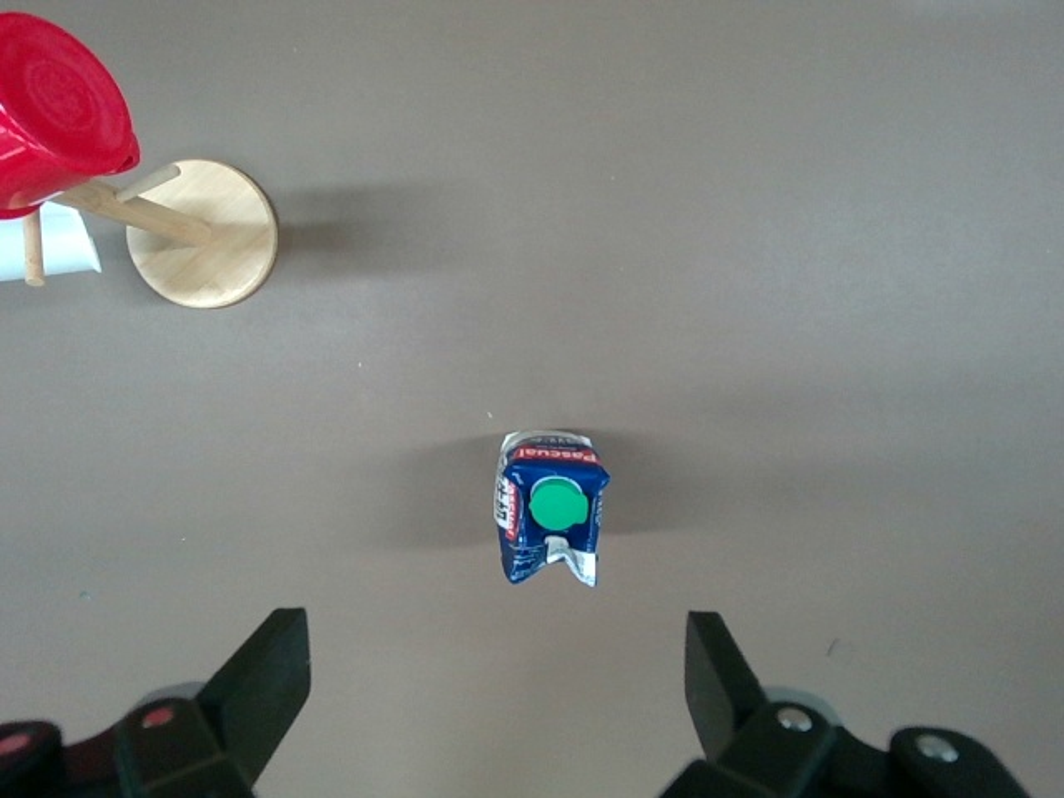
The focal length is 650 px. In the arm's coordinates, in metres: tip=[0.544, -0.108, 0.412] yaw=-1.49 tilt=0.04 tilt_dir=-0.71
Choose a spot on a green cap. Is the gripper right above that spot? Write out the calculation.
Green cap: at (559, 502)
Where the gripper would land: (511, 482)
Error right in the picture ≈ 0.029 m
Error up in the picture ≈ -0.011 m
Picture right, in the arm's axes = (cos(yaw), sin(yaw)) = (cos(-1.49), sin(-1.49)) = (0.081, -0.997)
Picture up, in the arm's axes = (-sin(yaw), cos(yaw)) = (0.997, 0.081)
Move = error right × picture right + error up × picture up = 0.029 × (0.081, -0.997) + (-0.011) × (0.997, 0.081) = (-0.009, -0.030) m
Goal = tip + move = (0.544, -0.108) + (-0.009, -0.030) = (0.535, -0.138) m
Distance to move = √((-0.009)² + (-0.030)²) = 0.031 m
Lined up (within 0.02 m)? 0.031 ≥ 0.02, so no
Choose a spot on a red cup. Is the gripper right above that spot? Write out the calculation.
Red cup: at (64, 112)
Where the gripper would land: (511, 482)
Error right in the picture ≈ -0.190 m
Error up in the picture ≈ 0.189 m
Picture right, in the arm's axes = (cos(yaw), sin(yaw)) = (cos(-1.49), sin(-1.49)) = (0.081, -0.997)
Picture up, in the arm's axes = (-sin(yaw), cos(yaw)) = (0.997, 0.081)
Move = error right × picture right + error up × picture up = -0.190 × (0.081, -0.997) + 0.189 × (0.997, 0.081) = (0.173, 0.205) m
Goal = tip + move = (0.544, -0.108) + (0.173, 0.205) = (0.717, 0.097) m
Distance to move = √(0.173² + 0.205²) = 0.268 m
Lined up (within 0.02 m)? 0.268 ≥ 0.02, so no
